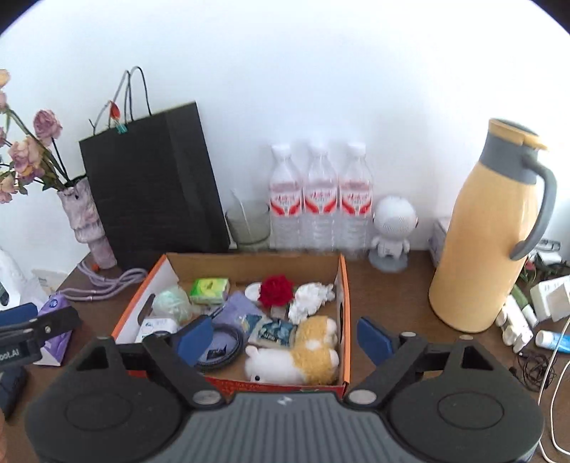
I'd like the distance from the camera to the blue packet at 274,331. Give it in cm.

34.4 cm.

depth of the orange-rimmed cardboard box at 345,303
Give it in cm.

33.9 cm.

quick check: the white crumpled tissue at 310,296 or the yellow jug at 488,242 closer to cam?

The yellow jug.

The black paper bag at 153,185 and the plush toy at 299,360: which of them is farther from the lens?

The black paper bag.

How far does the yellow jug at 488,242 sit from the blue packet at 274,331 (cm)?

30.9 cm.

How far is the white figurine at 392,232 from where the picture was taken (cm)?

44.1 cm.

